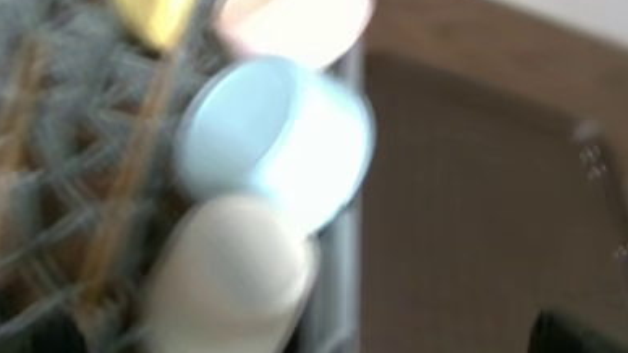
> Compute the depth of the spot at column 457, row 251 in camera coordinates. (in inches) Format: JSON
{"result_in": 16.6}
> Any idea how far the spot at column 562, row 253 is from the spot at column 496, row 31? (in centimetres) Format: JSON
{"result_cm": 28.6}
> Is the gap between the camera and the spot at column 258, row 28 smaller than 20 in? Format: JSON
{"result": true}
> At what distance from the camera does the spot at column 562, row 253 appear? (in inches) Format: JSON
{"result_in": 18.2}
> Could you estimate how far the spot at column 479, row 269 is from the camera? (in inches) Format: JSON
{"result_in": 16.5}
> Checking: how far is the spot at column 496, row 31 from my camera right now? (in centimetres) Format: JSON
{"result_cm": 62.0}
